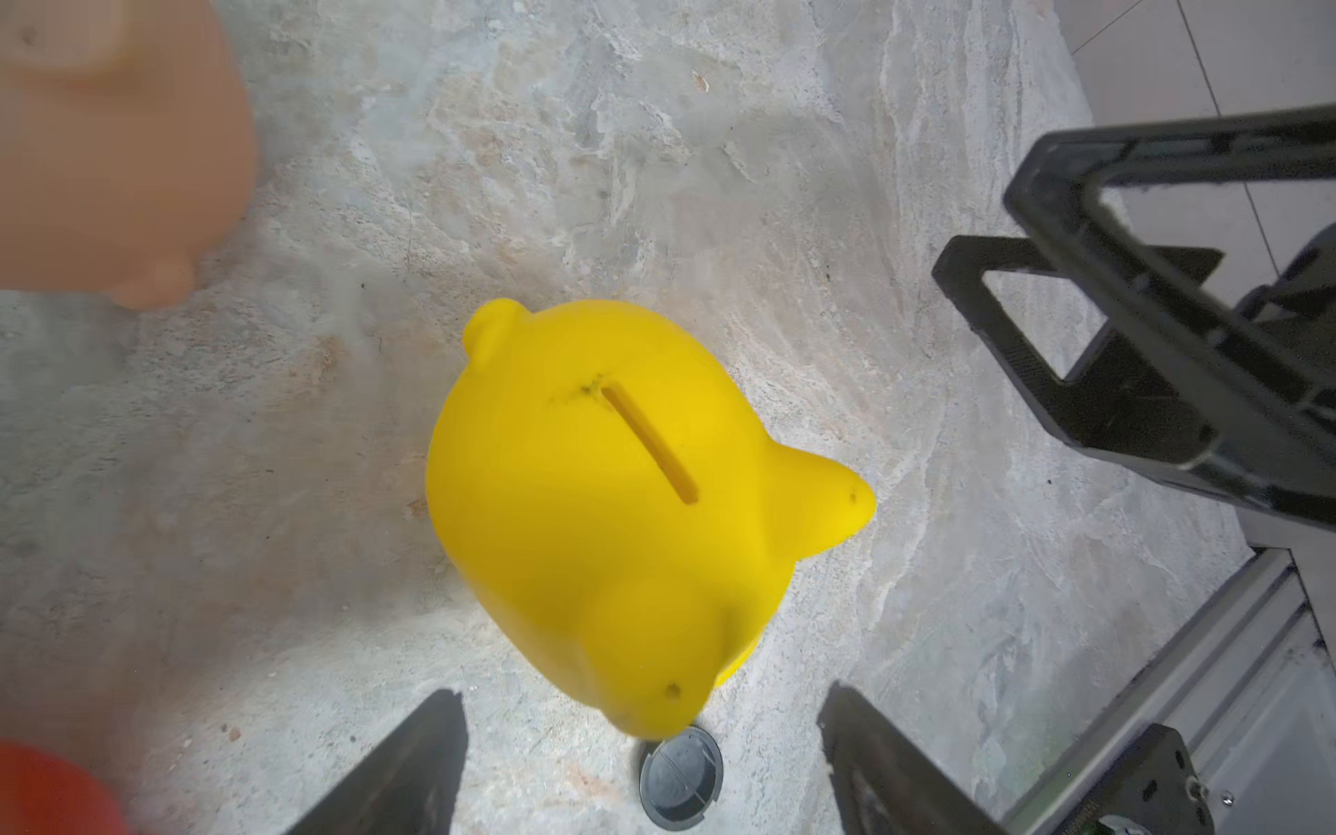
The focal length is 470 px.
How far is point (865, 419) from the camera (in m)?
0.247
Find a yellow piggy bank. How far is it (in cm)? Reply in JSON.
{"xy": [600, 491], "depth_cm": 10.9}
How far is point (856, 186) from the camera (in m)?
0.265
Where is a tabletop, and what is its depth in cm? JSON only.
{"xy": [289, 506], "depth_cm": 16.2}
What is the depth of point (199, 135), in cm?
11.6
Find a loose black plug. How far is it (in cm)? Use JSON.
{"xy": [680, 778], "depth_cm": 19.3}
